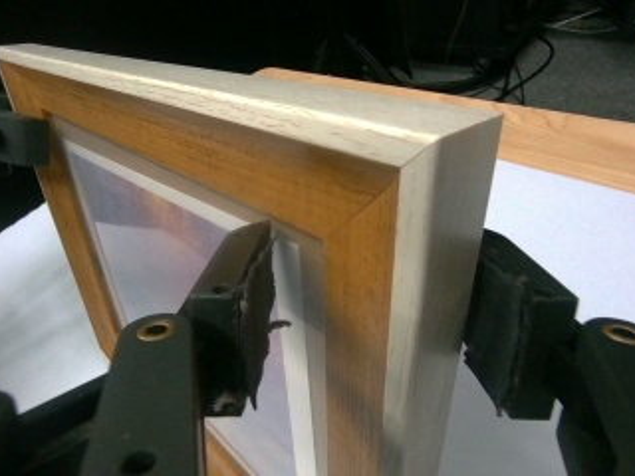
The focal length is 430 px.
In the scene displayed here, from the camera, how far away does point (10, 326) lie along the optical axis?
1.211 ft

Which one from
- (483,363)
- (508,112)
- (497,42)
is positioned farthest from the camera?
(497,42)

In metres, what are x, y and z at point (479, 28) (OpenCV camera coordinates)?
(0.521, -0.675, 1.379)

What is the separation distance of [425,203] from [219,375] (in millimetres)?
45

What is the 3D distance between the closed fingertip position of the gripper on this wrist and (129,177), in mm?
113

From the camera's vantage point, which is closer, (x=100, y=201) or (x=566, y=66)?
(x=100, y=201)

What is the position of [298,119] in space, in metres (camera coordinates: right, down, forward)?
(-0.003, -0.021, 0.078)

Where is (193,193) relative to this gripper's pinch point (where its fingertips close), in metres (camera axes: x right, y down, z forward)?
(-0.048, -0.021, 0.024)

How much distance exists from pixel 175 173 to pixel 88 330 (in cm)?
25.4

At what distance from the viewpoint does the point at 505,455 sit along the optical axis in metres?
0.19

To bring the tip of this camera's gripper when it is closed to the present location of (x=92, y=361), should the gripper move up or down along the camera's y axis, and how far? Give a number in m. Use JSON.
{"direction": "down", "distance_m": 0.084}

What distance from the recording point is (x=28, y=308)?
0.38 meters

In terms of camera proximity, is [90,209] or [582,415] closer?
[582,415]

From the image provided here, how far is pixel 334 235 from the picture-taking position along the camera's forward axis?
85 mm

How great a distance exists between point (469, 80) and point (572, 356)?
162.5cm

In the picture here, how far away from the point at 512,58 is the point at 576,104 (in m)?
0.34

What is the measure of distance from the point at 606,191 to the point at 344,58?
4.592 feet

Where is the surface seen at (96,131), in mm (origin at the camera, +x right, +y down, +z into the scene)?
(-95, -45, 184)

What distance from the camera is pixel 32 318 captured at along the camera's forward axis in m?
0.37

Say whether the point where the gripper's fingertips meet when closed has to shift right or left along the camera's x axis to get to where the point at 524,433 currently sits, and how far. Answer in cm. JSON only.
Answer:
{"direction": "right", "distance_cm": 8.6}

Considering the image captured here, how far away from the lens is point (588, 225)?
0.866ft

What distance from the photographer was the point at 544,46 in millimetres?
1593

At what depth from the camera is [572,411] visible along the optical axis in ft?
0.22

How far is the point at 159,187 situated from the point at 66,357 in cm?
23.4

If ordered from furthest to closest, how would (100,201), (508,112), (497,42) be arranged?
(497,42)
(508,112)
(100,201)

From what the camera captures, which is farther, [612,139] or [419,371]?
[612,139]

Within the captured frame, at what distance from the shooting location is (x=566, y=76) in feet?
4.68
